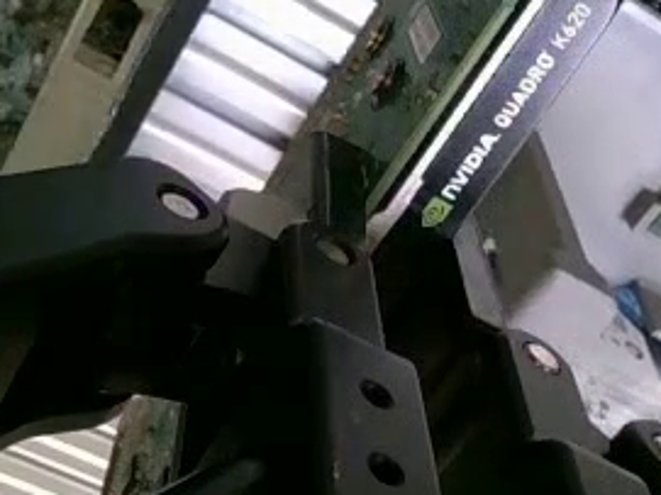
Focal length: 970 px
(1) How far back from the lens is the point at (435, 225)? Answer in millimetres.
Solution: 132 mm.
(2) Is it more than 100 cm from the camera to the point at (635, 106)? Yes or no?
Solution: No.
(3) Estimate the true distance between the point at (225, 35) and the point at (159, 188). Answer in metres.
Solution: 0.30 m.
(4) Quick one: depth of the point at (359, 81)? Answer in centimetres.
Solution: 15 cm.
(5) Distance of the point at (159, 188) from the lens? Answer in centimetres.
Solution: 11 cm.
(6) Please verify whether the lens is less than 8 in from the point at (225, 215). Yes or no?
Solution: Yes.
